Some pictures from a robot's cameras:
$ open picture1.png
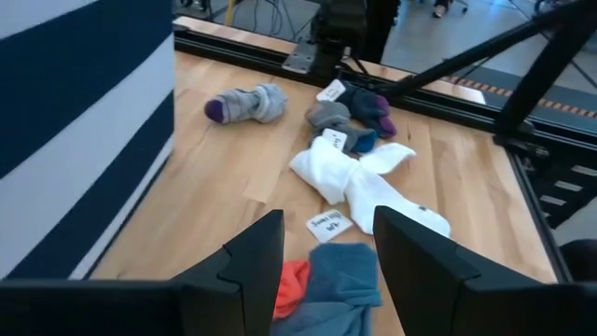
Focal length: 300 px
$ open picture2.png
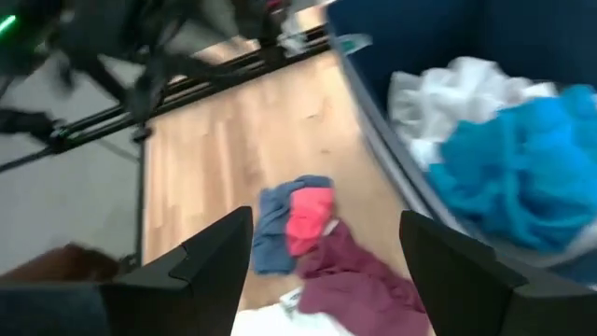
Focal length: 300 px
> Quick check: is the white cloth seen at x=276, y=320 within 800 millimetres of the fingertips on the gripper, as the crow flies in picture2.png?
yes
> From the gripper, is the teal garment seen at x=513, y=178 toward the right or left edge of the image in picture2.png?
right
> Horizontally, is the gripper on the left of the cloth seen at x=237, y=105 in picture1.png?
no
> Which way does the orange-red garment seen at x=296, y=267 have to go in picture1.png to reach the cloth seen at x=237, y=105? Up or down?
up
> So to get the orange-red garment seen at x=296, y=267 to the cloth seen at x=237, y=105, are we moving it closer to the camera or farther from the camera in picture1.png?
farther
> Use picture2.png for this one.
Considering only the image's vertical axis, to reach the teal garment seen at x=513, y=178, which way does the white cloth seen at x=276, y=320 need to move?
up
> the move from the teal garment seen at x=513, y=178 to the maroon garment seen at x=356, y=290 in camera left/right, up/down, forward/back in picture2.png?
113 millimetres to the left, 161 millimetres down, 154 millimetres forward
